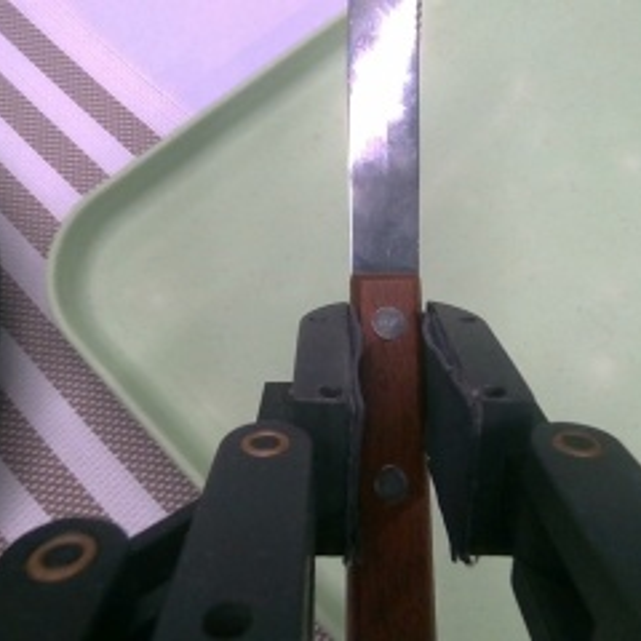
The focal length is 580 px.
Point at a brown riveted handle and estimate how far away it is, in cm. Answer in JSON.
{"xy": [388, 572], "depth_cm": 8.5}
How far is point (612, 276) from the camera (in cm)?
18.5
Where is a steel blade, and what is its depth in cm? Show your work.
Location: (377, 217)
Edges: (351, 136), (417, 136)
Size in pixels = 417 - 351 = 66 px
Physical size ≈ 1.1 cm
Distance = focal length * physical size / size in pixels = 580 * 1.1 / 66 = 9.7 cm
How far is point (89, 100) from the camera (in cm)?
20.9
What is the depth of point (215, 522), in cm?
5.7
